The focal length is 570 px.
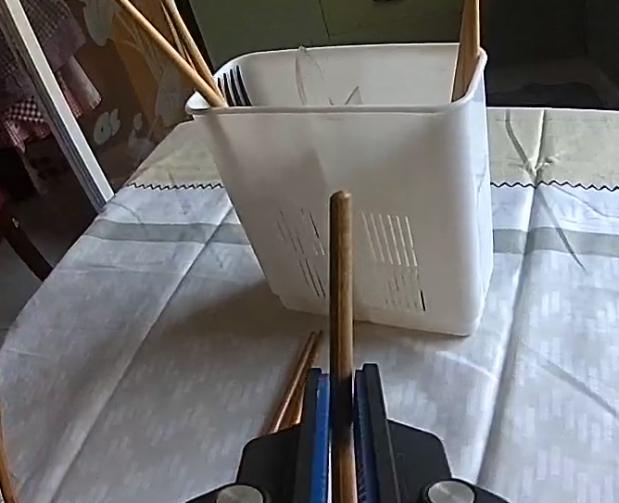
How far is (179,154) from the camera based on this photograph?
1.907ft

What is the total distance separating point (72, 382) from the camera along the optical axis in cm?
38.3

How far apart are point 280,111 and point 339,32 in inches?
64.45

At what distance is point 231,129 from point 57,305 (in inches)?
10.59

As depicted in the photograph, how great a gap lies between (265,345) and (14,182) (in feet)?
7.121

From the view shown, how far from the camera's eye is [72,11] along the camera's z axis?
3.416 ft

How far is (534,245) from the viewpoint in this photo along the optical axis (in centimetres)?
36.2

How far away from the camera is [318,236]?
30.9cm

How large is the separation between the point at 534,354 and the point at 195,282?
9.78 inches

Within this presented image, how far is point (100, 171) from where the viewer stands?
106.4 centimetres

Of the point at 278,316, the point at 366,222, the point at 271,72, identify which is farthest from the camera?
the point at 278,316

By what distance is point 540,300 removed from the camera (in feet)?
1.076

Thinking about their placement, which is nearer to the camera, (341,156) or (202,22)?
(341,156)

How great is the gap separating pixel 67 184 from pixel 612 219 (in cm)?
216.5

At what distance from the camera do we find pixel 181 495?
298mm

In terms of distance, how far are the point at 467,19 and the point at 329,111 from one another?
0.254 feet

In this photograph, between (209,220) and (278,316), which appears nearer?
(278,316)

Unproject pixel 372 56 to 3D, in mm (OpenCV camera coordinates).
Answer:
(32, -101, 283)

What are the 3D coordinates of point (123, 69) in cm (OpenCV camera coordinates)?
(-44.3, -42.9, 126.0)

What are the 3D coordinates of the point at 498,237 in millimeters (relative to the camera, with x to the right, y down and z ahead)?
(129, -10, 378)

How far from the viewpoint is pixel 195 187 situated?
1.720 ft

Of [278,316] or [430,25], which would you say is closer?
[278,316]

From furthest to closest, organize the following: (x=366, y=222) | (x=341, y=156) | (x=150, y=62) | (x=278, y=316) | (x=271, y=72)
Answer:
(x=150, y=62), (x=278, y=316), (x=271, y=72), (x=366, y=222), (x=341, y=156)
